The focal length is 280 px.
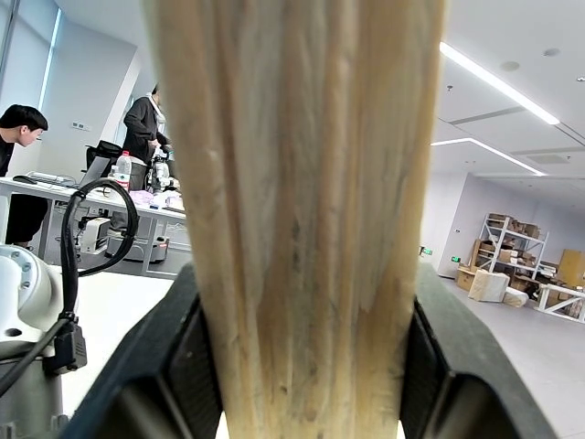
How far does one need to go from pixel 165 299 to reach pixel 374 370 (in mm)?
52

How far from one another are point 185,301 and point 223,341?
1.3 cm

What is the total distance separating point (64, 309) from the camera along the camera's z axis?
7.11 inches

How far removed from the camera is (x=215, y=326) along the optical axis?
0.063 metres

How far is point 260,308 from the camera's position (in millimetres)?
62

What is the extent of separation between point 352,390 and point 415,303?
0.087 ft

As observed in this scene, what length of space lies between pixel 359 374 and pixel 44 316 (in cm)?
23.9

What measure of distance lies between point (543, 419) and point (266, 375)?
0.173ft

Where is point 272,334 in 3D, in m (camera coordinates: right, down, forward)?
(-0.007, 0.023, 0.063)

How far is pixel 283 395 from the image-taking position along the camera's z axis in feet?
0.224

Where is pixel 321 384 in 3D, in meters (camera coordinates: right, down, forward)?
(0.004, 0.036, 0.067)

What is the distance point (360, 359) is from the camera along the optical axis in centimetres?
6.5

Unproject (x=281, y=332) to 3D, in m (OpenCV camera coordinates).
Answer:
(-0.005, 0.023, 0.063)

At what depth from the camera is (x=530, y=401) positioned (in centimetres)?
4.5

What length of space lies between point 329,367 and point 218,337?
27 mm

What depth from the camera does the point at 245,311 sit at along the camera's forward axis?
0.062 m

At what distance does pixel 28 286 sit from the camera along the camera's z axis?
0.197 meters

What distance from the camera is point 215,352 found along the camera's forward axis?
6.5cm
